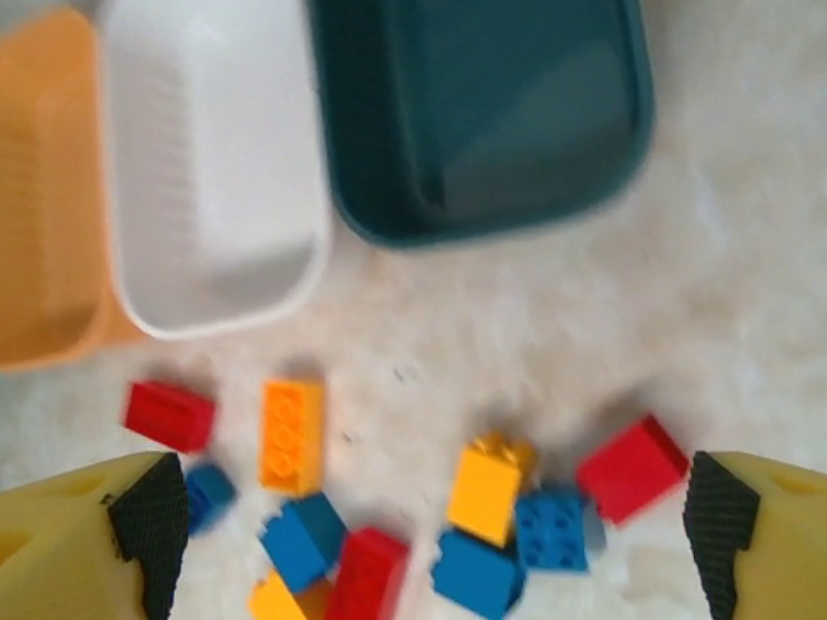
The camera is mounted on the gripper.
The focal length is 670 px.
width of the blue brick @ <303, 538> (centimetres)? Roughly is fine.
4 cm

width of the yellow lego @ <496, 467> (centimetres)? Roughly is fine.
3 cm

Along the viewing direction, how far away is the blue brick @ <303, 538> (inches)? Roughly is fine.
15 in

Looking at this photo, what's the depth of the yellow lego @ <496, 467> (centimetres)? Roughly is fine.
32 cm

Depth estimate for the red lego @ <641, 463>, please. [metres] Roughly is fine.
0.29 m

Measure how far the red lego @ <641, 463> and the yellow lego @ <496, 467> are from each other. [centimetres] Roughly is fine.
7 cm

